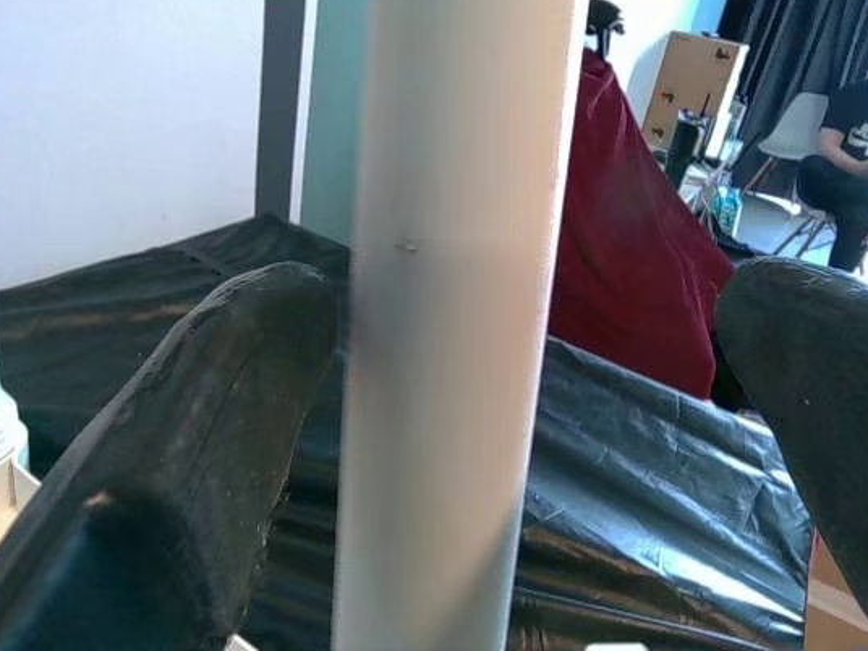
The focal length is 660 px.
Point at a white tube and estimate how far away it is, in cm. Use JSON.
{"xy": [476, 15], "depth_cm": 8.5}
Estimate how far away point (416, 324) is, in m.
0.095
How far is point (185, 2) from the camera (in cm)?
75.1
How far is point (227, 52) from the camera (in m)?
0.814
